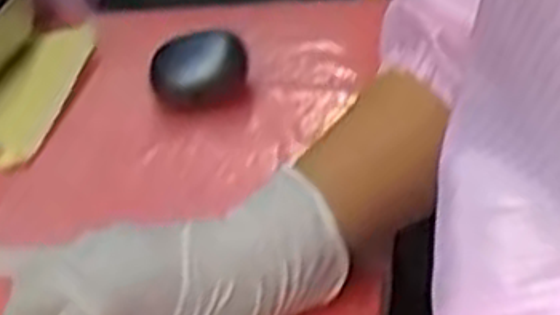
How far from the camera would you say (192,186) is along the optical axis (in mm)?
566

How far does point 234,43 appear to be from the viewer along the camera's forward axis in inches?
24.04

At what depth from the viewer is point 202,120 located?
0.592m

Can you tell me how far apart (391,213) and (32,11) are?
0.293 meters

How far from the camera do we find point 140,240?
0.453m

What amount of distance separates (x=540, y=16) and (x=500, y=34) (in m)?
0.019

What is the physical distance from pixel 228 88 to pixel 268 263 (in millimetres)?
177

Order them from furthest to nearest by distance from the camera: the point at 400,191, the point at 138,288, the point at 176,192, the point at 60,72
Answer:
the point at 60,72, the point at 176,192, the point at 400,191, the point at 138,288

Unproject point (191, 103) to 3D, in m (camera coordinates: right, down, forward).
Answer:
(-0.050, -0.030, 0.589)

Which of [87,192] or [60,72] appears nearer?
[87,192]

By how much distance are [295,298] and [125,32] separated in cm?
25.4

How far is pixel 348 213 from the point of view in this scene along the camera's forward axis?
0.459 m

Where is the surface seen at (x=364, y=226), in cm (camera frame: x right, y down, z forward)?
(3.7, 3.0, 46.9)

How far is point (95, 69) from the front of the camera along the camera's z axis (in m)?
0.631

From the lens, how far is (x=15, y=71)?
0.645m

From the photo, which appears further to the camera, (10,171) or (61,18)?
(61,18)

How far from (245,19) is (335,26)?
0.060 meters

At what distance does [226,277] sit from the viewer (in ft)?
1.433

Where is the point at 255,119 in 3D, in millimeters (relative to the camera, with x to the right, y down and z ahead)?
(-14, -21, 587)

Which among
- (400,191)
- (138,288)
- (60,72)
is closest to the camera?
(138,288)

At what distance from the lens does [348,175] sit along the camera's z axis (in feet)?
1.516

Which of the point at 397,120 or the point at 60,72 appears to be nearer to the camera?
the point at 397,120

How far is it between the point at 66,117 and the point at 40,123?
0.015 meters
